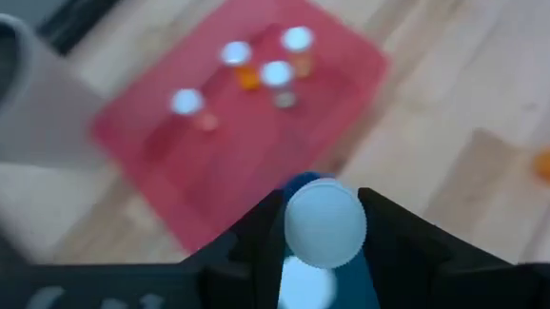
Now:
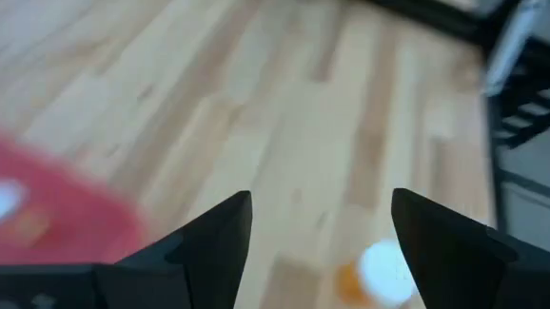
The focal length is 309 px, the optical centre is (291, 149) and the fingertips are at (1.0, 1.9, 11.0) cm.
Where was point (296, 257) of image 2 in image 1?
[497, 133]
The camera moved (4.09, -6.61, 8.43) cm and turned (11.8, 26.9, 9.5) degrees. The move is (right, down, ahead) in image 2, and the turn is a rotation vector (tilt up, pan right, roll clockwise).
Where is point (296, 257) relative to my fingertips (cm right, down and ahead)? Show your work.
Same point in image 1: (497, 133)
Lens distortion: small
Corrected for the turn = (497, 133) rotated by (-11.8, -26.9, -9.5) degrees = (329, 178)
Disparity in y = 178 - 257 = -79 px
Pixels from centre = 178 - 149 = 29 px
Depth = (focal length * move down - pixels from centre * move ahead) / disparity = (309 * (-6.61) - 29 * 8.43) / (-79) = (-2042.49 - 244.47) / (-79) = -2286.96 / (-79) = 28.9 cm
Right of the camera = (x - centre x) * depth / focal length = (296 - 291) * 28.9 / 309 = 0.5 cm
Down from the camera = (y - centre y) * depth / focal length = (257 - 149) * 28.9 / 309 = 10.1 cm
From the fingertips = (right, down, depth) - fingertips = (0.5, 10.1, 28.9) - (1.0, 1.9, 11.0) = (-0.5, 8.2, 17.9) cm
Between the fingers? no
